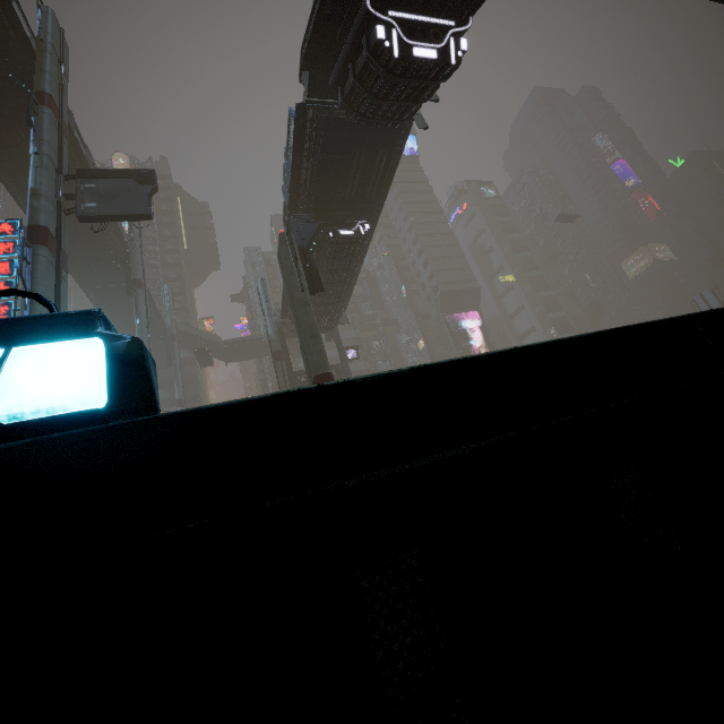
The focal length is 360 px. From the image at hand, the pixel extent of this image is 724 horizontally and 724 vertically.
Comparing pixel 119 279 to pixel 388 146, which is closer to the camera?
pixel 388 146

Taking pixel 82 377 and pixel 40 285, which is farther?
pixel 40 285

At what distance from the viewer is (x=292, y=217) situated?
64.7ft

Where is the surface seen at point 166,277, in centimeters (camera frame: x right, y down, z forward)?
(-3228, -1394, 5988)

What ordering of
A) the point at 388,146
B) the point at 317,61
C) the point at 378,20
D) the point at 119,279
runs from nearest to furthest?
the point at 378,20 < the point at 317,61 < the point at 388,146 < the point at 119,279

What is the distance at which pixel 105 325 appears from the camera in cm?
127

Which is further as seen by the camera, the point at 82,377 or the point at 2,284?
the point at 2,284

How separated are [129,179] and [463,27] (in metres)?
17.4

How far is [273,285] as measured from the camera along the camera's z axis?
65375 mm

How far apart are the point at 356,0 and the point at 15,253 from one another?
16.4 metres

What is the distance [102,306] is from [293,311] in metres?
33.3

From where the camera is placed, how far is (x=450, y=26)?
38.3 ft

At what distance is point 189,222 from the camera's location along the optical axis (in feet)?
231

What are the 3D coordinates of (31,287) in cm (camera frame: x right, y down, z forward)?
(-1290, -289, 1412)

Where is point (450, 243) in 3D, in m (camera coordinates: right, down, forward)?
(18.18, -24.21, 74.12)

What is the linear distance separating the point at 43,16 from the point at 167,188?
173 ft

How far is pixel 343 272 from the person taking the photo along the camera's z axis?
24.1 metres

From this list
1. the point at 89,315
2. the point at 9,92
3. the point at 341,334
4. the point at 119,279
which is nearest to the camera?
the point at 89,315

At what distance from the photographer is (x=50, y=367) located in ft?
3.56

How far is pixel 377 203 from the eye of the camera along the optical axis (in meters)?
21.3

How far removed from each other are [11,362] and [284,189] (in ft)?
81.2

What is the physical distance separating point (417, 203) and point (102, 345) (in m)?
84.2

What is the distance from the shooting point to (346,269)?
24375mm
